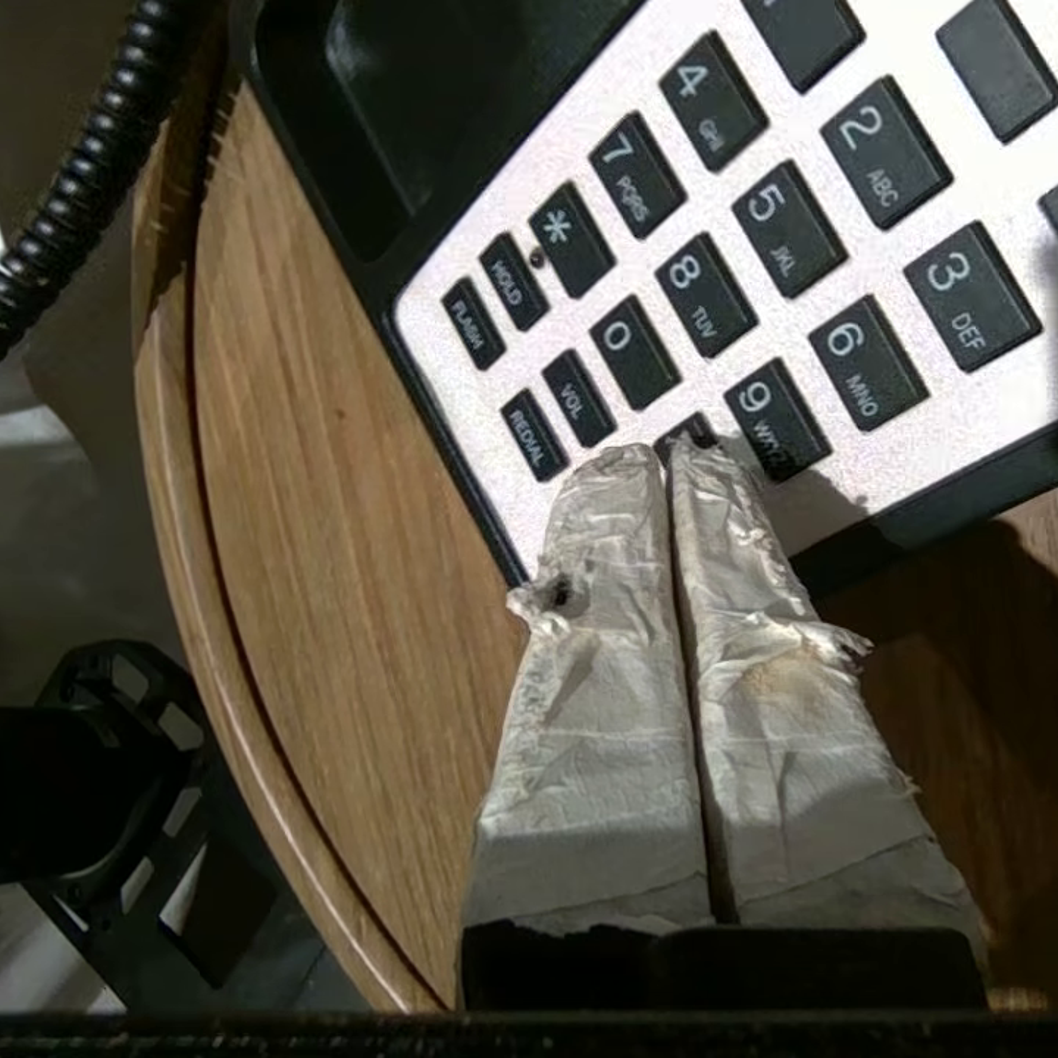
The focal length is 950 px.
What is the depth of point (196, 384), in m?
0.27
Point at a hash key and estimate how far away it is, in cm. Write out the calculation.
Pixel: (964, 284)
Opposite edges: (940, 244), (1003, 352)
Span in pixels = √((1003 - 940)² + (352 - 244)²) = 125 px
True span ≈ 1.4 cm
Depth = focal length · true span / span in pixels = 950 · 1.4 / 125 = 10.6 cm
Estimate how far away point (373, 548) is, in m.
0.24
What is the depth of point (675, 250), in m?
0.13
